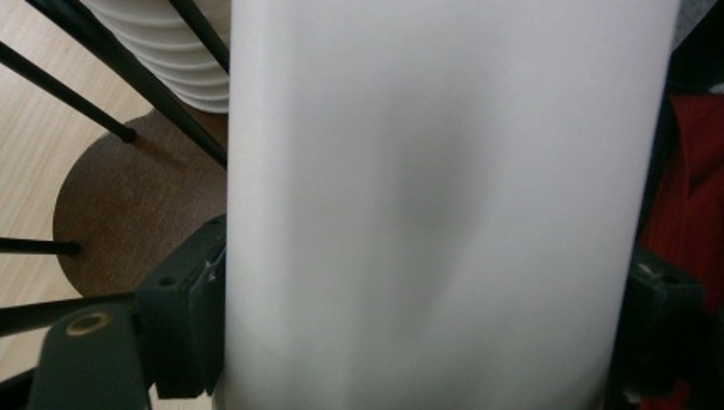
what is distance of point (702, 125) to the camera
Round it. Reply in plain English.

I'd say 24 centimeters.

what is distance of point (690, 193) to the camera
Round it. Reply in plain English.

I'd say 22 centimeters.

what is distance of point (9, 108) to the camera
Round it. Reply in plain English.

I'd say 22 centimeters.

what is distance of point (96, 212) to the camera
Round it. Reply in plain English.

I'd say 19 centimeters.

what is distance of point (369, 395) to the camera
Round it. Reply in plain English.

I'd say 6 centimeters.

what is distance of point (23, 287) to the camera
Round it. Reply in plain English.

I'd say 19 centimeters.

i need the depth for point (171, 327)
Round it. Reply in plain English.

Approximately 6 centimeters.

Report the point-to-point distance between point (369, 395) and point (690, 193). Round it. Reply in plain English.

roughly 25 centimeters

